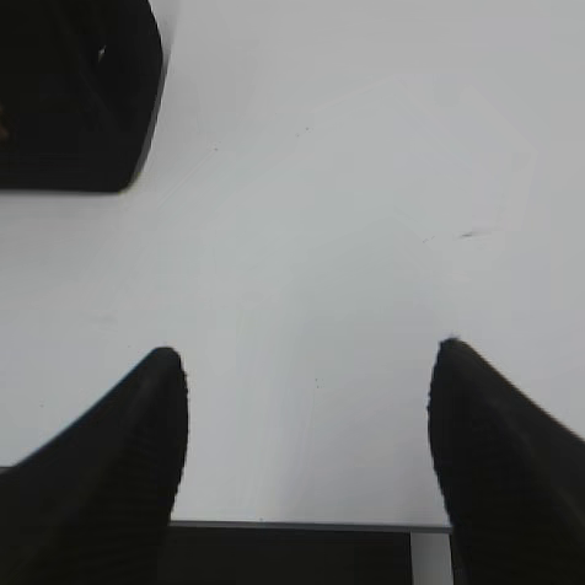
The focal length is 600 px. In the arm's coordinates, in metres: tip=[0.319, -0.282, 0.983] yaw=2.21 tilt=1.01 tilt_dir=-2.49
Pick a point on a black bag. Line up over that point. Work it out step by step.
Black bag: at (70, 63)
Going straight down, the gripper lands at: (317, 560)
Error right in the image ≈ -0.135 m
Error up in the image ≈ 0.245 m
Image right, in the arm's axes = (cos(yaw), sin(yaw)) = (cos(2.21), sin(2.21)) = (-0.597, 0.803)
Image up, in the arm's axes = (-sin(yaw), cos(yaw)) = (-0.803, -0.597)
Move = error right * image right + error up * image up = -0.135 * (-0.597, 0.803) + 0.245 * (-0.803, -0.597) = (-0.116, -0.255) m
Goal = tip + move = (0.319, -0.282) + (-0.116, -0.255) = (0.203, -0.537) m
Distance to move = sqrt((-0.116)^2 + (-0.255)^2) = 0.280 m
Lined up before moving (within 0.02 m)? 0.280 >= 0.02, so no
